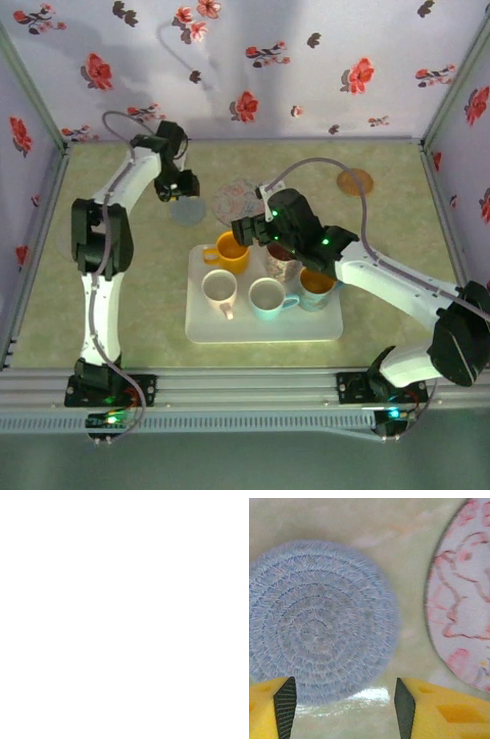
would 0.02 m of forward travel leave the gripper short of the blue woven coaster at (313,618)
Yep
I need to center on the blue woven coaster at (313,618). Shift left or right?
Left
